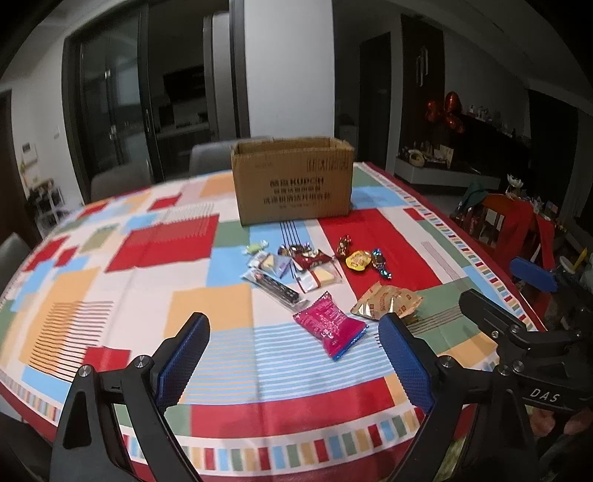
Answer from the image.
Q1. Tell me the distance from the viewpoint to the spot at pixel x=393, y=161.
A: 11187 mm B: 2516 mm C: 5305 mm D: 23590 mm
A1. B

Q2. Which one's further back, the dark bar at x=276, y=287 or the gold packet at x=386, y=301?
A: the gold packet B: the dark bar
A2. B

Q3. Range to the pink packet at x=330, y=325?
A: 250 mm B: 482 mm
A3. A

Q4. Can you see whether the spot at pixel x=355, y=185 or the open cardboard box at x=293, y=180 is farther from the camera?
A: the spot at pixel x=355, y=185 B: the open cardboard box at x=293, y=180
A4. A

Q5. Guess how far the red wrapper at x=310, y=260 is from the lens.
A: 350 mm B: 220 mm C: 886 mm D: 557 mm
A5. A

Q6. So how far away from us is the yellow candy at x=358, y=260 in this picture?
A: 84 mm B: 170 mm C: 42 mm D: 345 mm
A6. D

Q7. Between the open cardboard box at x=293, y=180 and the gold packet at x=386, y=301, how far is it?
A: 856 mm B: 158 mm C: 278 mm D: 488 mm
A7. C

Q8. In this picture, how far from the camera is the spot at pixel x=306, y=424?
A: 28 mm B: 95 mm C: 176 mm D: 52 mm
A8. C

